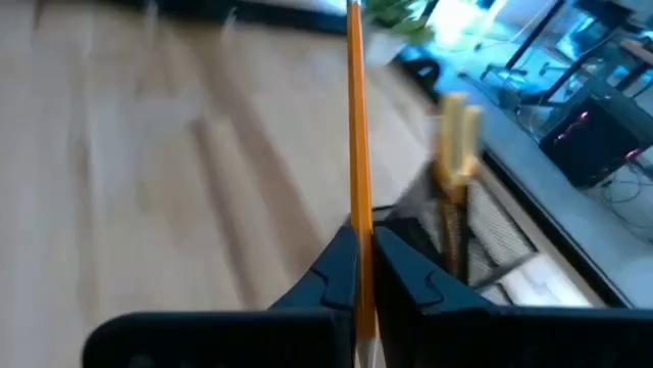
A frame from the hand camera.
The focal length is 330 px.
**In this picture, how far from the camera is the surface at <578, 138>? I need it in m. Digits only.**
2.516

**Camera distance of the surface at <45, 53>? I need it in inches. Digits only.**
13.7

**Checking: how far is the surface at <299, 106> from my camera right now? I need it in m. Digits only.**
0.444

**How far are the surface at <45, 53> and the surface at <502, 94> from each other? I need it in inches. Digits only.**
133.7

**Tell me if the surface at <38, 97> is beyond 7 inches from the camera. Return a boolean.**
true

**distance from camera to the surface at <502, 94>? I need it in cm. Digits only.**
308.5

